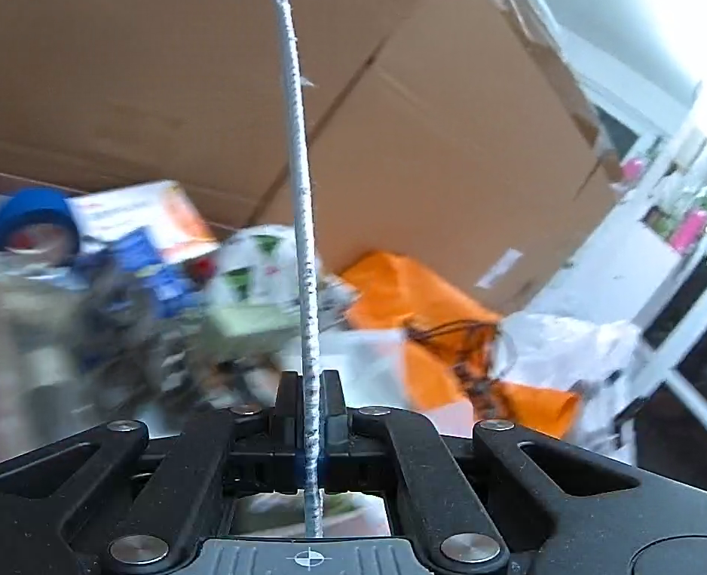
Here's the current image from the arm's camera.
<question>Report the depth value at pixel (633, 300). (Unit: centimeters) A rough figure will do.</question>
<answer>approx. 167 cm</answer>
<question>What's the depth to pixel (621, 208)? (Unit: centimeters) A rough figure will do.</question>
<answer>approx. 168 cm</answer>
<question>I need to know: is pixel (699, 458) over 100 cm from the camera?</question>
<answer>yes</answer>
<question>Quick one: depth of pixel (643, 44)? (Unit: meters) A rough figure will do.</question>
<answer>approx. 2.29 m</answer>
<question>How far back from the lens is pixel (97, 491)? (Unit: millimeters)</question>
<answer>approx. 74 mm</answer>
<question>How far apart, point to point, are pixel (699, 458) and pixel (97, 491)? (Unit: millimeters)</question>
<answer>approx. 3115 mm</answer>
